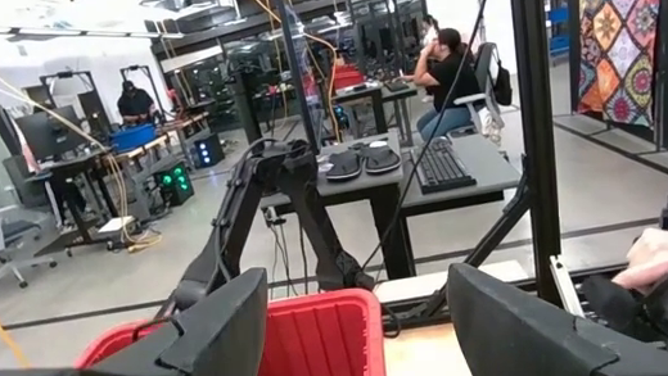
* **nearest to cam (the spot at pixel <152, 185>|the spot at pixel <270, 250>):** The spot at pixel <270, 250>.
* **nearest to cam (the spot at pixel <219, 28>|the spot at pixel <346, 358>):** The spot at pixel <346, 358>.
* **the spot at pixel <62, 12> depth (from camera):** 15.9 feet.
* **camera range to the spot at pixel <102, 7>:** 16.6 feet.
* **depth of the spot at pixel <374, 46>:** 16.3 feet.
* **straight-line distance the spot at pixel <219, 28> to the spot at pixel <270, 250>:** 11.6 feet.
